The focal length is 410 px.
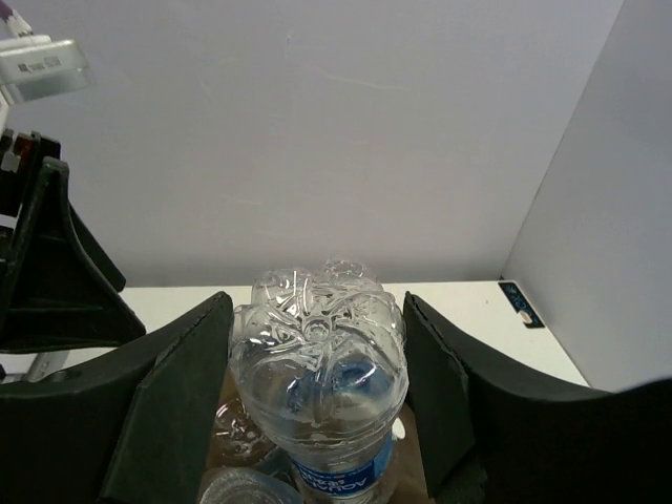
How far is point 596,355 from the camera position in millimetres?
557

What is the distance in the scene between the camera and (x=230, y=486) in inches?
8.43

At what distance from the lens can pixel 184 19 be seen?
461 millimetres

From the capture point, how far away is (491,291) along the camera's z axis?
0.70 meters

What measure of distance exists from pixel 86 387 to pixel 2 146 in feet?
0.67

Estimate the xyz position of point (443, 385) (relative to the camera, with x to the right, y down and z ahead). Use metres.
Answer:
(0.025, 0.029, 0.094)

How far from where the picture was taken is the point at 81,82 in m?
0.21

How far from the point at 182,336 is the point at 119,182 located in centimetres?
54.8

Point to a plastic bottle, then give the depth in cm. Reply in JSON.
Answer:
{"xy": [316, 348], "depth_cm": 13.3}

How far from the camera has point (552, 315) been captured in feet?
2.11

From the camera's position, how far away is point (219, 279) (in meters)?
0.69

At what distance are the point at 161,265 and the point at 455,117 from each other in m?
0.50

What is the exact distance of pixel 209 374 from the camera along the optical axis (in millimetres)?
119

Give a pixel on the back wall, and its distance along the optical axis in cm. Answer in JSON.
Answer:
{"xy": [316, 126], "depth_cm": 55.7}

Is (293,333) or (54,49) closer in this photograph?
(293,333)

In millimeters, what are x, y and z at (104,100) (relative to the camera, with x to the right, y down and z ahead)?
(-285, -194, 500)

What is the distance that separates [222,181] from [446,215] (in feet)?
1.18

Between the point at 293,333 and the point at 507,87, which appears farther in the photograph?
the point at 507,87

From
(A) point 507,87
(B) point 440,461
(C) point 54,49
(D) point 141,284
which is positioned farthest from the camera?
(D) point 141,284
